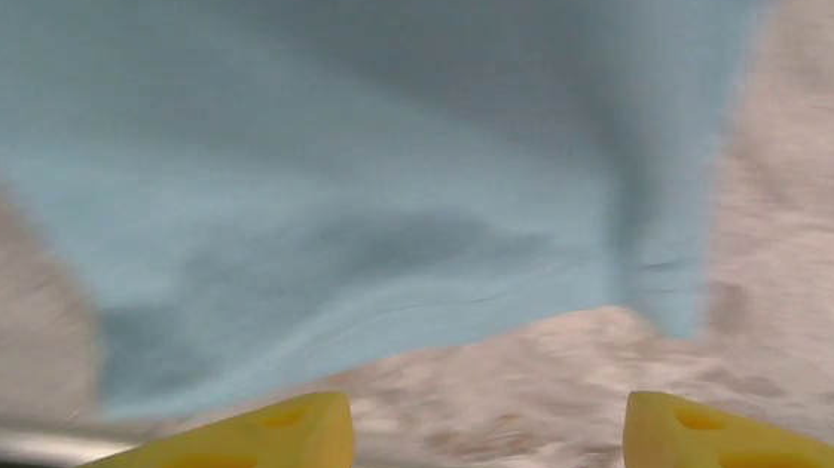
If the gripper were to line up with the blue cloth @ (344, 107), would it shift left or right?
left

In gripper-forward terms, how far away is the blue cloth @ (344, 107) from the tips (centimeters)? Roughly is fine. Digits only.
6

